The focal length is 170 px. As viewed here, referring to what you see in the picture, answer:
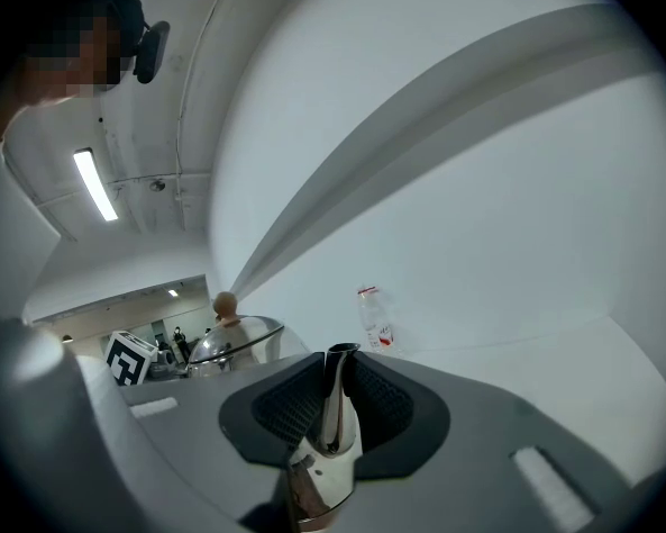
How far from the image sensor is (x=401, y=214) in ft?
1.623

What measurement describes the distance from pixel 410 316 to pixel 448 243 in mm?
276

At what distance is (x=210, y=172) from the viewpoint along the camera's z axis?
5.865 feet

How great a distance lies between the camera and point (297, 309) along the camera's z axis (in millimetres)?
1086

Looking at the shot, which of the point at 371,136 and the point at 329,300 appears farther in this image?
the point at 329,300

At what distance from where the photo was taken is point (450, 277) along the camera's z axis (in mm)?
423

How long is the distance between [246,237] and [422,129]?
1095 millimetres

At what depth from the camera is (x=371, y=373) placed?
0.079 metres

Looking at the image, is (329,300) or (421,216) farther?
(329,300)

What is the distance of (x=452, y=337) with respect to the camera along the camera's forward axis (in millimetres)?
442

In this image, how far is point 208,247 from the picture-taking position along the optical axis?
283.6cm

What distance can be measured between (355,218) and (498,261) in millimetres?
479

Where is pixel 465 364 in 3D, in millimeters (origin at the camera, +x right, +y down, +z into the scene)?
(363, 272, 351)

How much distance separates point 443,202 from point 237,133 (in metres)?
1.427

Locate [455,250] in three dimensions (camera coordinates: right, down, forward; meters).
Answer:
(0.336, -0.046, 0.402)

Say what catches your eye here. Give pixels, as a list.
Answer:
- slim metal spout [333,407]
- lid [235,341]

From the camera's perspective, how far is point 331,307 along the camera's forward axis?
0.827 meters

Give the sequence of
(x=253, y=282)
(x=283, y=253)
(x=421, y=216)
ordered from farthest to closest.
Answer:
1. (x=253, y=282)
2. (x=283, y=253)
3. (x=421, y=216)
